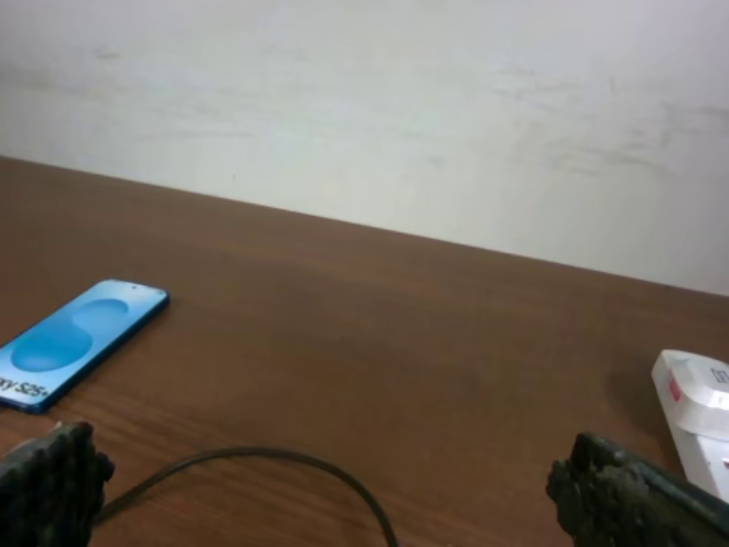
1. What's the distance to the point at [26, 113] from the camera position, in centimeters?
71.2 cm.
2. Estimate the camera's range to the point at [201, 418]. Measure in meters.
0.329 m.
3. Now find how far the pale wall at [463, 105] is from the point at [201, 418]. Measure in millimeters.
432 mm.
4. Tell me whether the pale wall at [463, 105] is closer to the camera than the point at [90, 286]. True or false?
False.
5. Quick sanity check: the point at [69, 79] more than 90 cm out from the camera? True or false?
False.
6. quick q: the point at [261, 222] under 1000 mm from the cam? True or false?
True.
